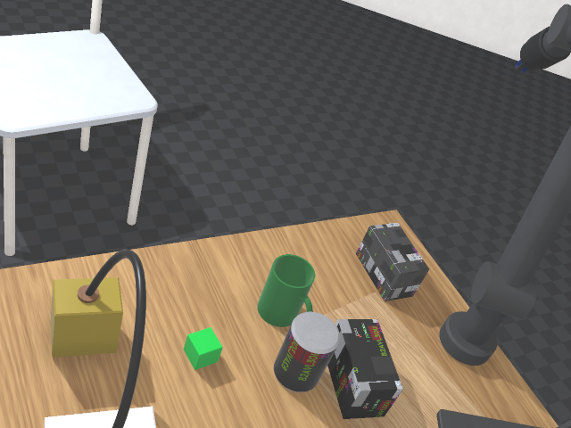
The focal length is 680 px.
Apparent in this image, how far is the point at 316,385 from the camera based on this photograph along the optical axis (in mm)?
1046

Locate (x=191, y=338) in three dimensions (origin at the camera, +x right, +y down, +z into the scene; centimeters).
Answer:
(-13.9, 18.4, 99.9)

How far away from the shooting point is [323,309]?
45.74 inches

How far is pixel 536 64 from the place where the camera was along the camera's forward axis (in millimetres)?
1317

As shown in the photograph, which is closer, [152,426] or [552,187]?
[152,426]

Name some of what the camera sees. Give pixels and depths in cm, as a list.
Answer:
- can [306,351]: 95.8 cm
- mug [284,296]: 105.9 cm
- cube [202,348]: 99.2 cm
- box [363,370]: 99.0 cm

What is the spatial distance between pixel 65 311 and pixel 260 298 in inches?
13.02

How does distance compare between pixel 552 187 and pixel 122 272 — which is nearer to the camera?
pixel 552 187

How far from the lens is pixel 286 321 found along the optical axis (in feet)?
3.62

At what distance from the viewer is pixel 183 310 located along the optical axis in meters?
1.08

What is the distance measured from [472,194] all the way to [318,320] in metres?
1.95

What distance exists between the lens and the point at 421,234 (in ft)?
8.26

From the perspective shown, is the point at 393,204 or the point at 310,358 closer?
the point at 310,358

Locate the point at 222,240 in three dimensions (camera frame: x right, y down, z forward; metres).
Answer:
(-0.113, 0.047, 1.218)

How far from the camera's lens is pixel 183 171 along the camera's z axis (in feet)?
7.92

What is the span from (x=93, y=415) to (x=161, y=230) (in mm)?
1412

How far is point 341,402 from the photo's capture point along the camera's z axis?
3.355 ft

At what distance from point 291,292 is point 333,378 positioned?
149 millimetres
